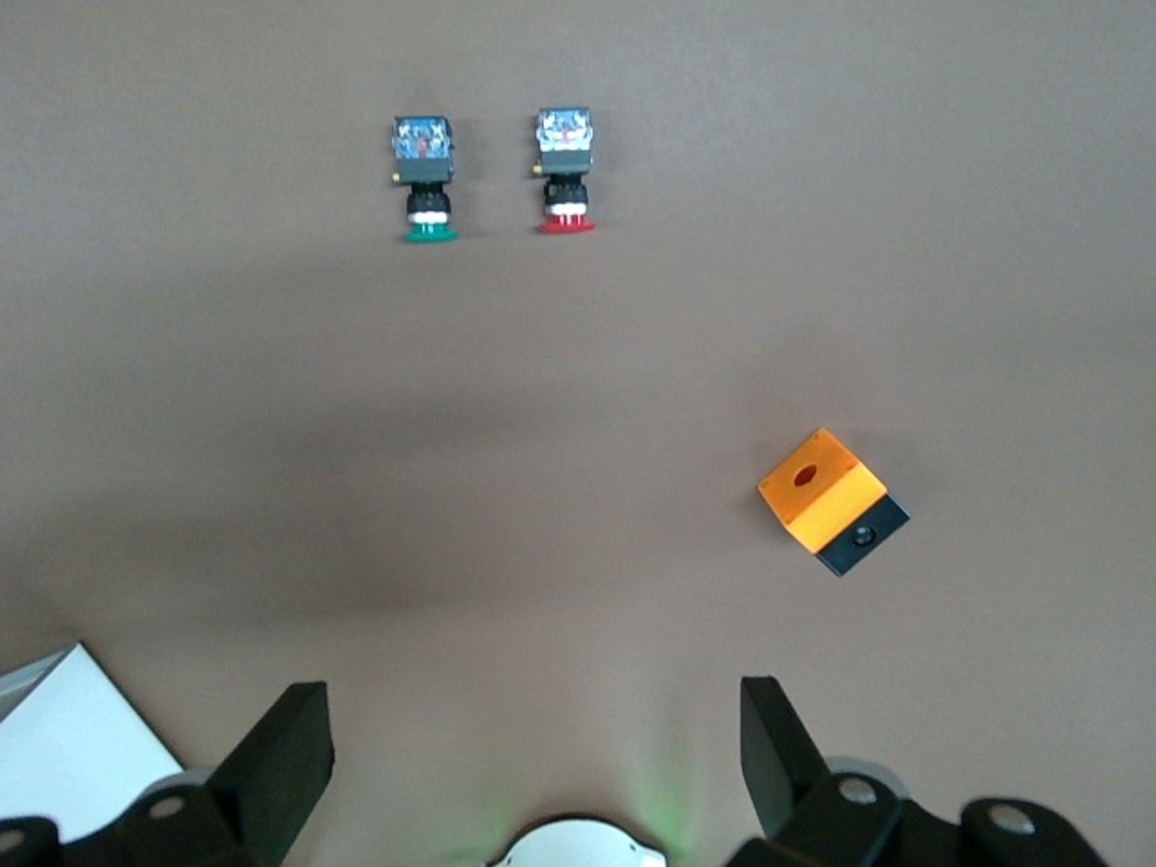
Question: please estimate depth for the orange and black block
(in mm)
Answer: 503

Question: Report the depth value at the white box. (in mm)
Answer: 541

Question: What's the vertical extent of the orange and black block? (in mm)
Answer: 76

